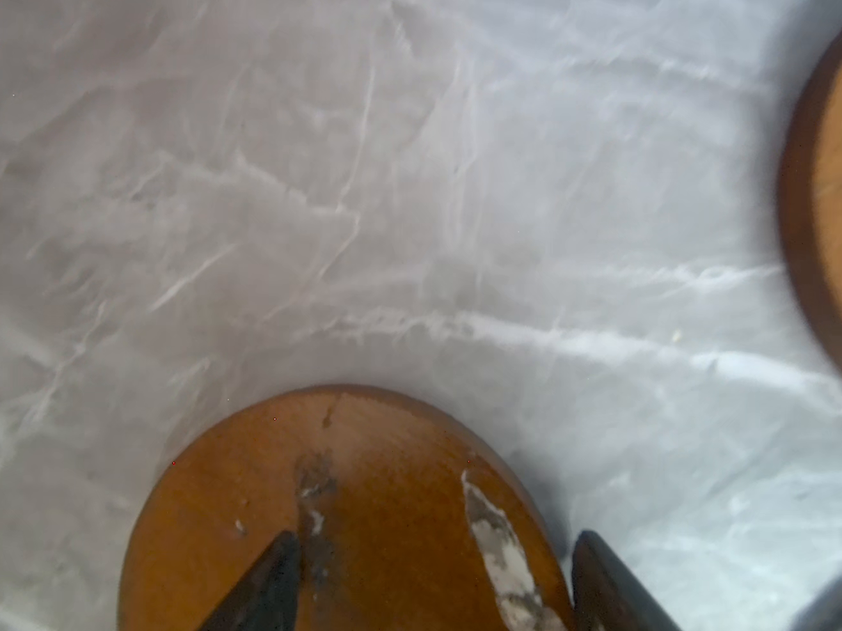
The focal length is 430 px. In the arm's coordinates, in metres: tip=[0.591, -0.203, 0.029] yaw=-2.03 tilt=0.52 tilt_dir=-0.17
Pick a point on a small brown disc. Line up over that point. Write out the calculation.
Small brown disc: at (345, 520)
Where the gripper would land: (434, 561)
Offset right in the picture ~ -0.018 m
Offset up in the picture ~ 0.009 m
Picture right, in the arm's axes = (cos(yaw), sin(yaw)) = (cos(-2.03), sin(-2.03)) = (-0.443, -0.896)
Picture up, in the arm's axes = (-sin(yaw), cos(yaw)) = (0.896, -0.443)
Move = offset right * picture right + offset up * picture up = -0.018 * (-0.443, -0.896) + 0.009 * (0.896, -0.443) = (0.016, 0.012) m
New position = tip + move = (0.591, -0.203) + (0.016, 0.012) = (0.607, -0.191) m
Length of the move = sqrt(0.016**2 + 0.012**2) = 0.02000 m
Lined up before the move (within 0.02 m)? 0.02000 >= 0.02, so no
